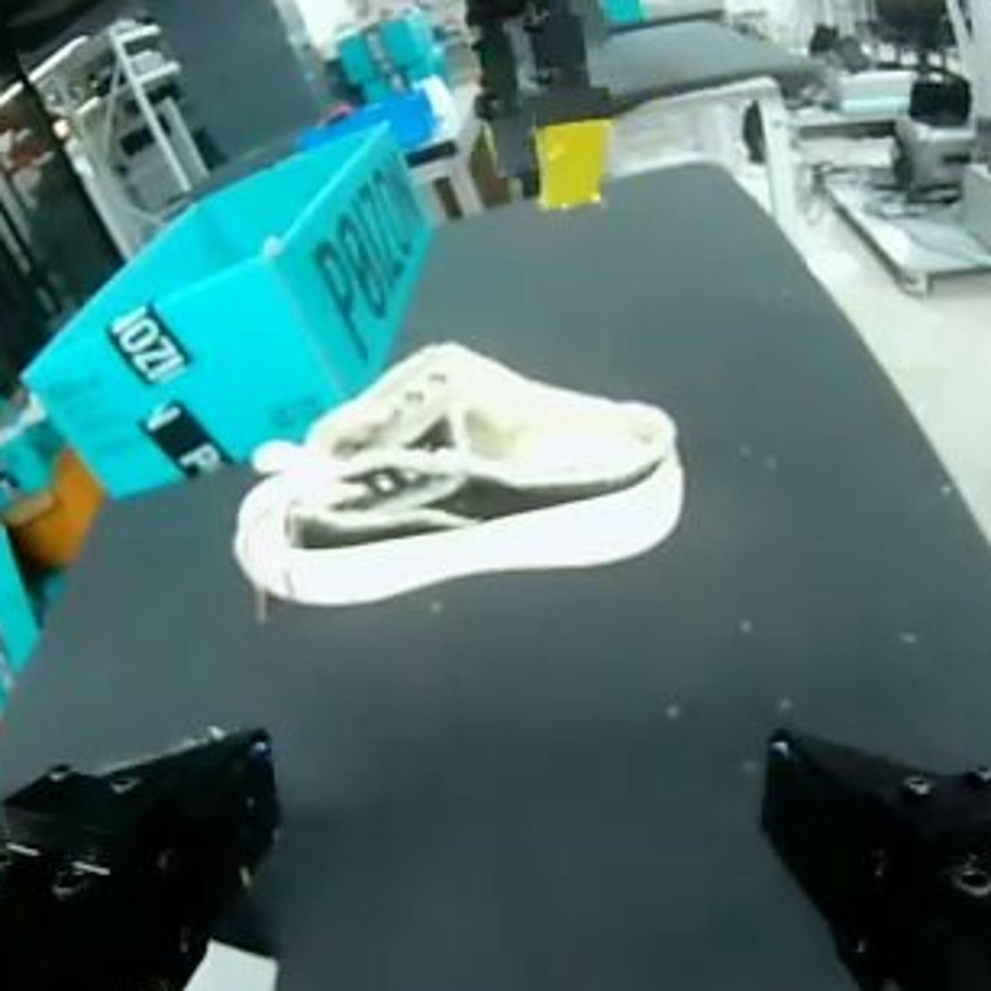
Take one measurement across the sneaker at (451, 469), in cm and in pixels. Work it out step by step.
Physical size ≈ 12.2 cm
Opposite edges: (433, 350), (468, 574)
Size in pixels = √((468 − 433)² + (574 − 350)²) = 227 px
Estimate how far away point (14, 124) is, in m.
2.861
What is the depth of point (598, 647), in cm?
32.0
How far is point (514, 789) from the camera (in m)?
0.280
